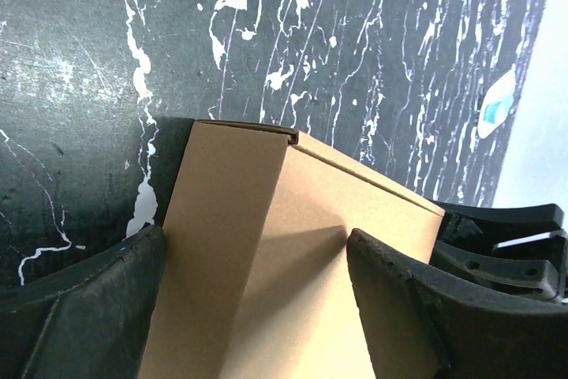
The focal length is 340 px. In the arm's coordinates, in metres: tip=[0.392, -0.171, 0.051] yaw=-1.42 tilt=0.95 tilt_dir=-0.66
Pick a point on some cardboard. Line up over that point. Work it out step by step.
Cardboard: pixel (255, 319)
Spot straight below the gripper: (254, 233)
Offset right in the picture ≈ -0.022 m
Offset up in the picture ≈ -0.020 m
Picture right, in the arm's axes = (cos(yaw), sin(yaw)) = (cos(-1.42), sin(-1.42)) = (0.150, -0.989)
Picture up, in the arm's axes = (-sin(yaw), cos(yaw)) = (0.989, 0.150)
Move = offset right × picture right + offset up × picture up = -0.022 × (0.150, -0.989) + (-0.020) × (0.989, 0.150) = (-0.023, 0.019) m
Target = tip + move = (0.392, -0.171) + (-0.023, 0.019) = (0.369, -0.152) m
Length of the move = √((-0.023)² + 0.019²) = 0.030 m
Lined up to begin with (within 0.02 m)? 0.030 ≥ 0.02, so no
